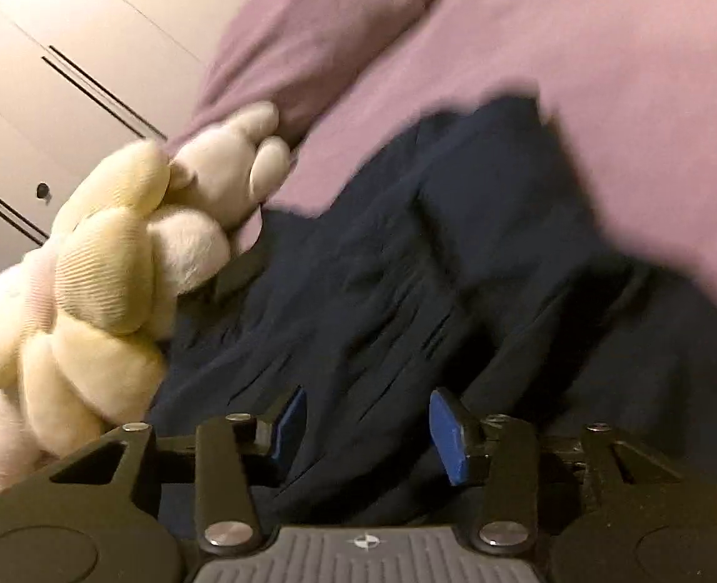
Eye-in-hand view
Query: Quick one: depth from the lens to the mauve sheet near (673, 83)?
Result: That's 21.1 centimeters.
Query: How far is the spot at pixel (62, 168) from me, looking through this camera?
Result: That's 187.6 centimeters.
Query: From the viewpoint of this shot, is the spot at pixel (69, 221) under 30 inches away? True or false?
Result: true
